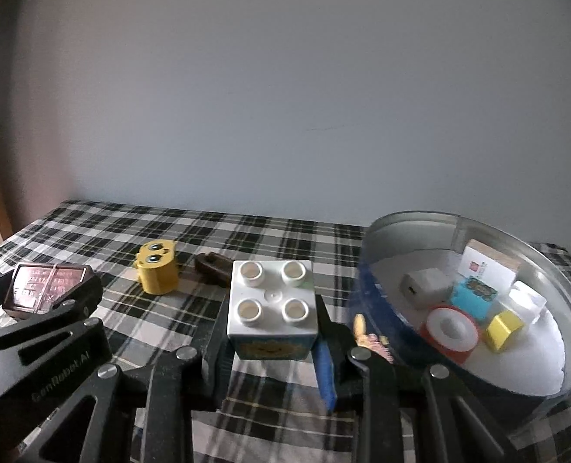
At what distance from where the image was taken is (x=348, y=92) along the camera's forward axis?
0.319 metres

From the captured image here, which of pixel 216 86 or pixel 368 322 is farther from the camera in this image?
pixel 216 86

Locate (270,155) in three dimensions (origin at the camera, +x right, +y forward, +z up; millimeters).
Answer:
(-20, 375, 110)

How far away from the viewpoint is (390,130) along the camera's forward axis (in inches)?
13.13

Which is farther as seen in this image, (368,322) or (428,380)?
(368,322)

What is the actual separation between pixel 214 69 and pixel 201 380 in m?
0.388

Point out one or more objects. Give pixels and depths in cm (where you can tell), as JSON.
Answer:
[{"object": "round tin", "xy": [368, 264]}, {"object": "yellow block", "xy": [157, 267], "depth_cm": 22.5}, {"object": "white block", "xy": [272, 304], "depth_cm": 9.1}]

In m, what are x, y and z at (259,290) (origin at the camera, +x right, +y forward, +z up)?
(-0.009, 0.095, -0.021)

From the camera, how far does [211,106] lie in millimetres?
351

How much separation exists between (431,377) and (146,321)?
0.222m

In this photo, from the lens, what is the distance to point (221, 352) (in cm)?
7.9

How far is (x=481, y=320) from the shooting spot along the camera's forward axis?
0.637ft

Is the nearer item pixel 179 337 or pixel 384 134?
pixel 179 337

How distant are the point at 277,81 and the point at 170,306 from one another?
12.22 inches

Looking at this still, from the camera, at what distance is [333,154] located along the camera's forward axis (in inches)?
14.26

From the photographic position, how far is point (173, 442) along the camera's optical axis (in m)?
0.040

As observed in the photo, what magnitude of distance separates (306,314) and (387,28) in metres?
0.376

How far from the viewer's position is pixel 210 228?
0.369 meters
